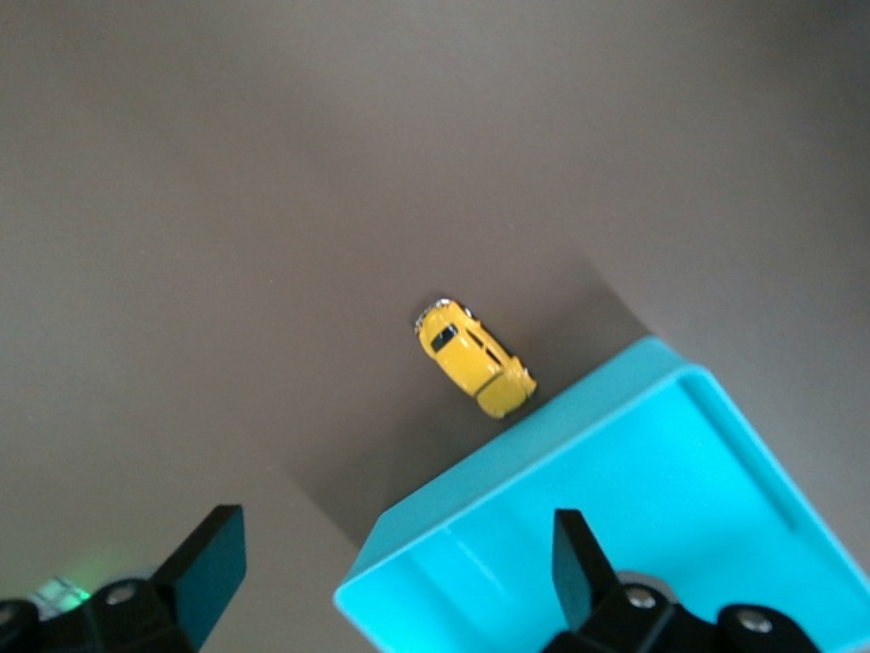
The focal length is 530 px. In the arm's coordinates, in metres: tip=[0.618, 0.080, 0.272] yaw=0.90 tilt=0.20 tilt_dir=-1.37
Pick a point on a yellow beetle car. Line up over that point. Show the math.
Yellow beetle car: at (454, 339)
Going straight down, the gripper lands at: (463, 316)
Offset right in the image ≈ -0.006 m
Offset up in the image ≈ -0.015 m
Image right, in the arm's axes = (cos(yaw), sin(yaw)) = (cos(0.90), sin(0.90)) = (0.622, 0.783)
Image up, in the arm's axes = (-sin(yaw), cos(yaw)) = (-0.783, 0.622)
Move = offset right * image right + offset up * image up = -0.006 * (0.622, 0.783) + (-0.015) * (-0.783, 0.622) = (0.008, -0.014) m
Goal = tip + move = (0.618, 0.080) + (0.008, -0.014) = (0.626, 0.066) m
Distance to move = sqrt(0.008^2 + (-0.014)^2) = 0.016 m
Lined up before the move (within 0.02 m)? 0.016 < 0.02, so yes
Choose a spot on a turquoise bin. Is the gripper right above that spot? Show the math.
Turquoise bin: at (645, 448)
Going straight down, the gripper lands at: (463, 316)
Offset right in the image ≈ 0.152 m
Offset up in the image ≈ -0.118 m
Image right, in the arm's axes = (cos(yaw), sin(yaw)) = (cos(0.90), sin(0.90)) = (0.622, 0.783)
Image up, in the arm's axes = (-sin(yaw), cos(yaw)) = (-0.783, 0.622)
Move = offset right * image right + offset up * image up = 0.152 * (0.622, 0.783) + (-0.118) * (-0.783, 0.622) = (0.187, 0.046) m
Goal = tip + move = (0.618, 0.080) + (0.187, 0.046) = (0.805, 0.126) m
Distance to move = sqrt(0.187^2 + 0.046^2) = 0.193 m
Lined up (within 0.02 m)? 0.193 >= 0.02, so no
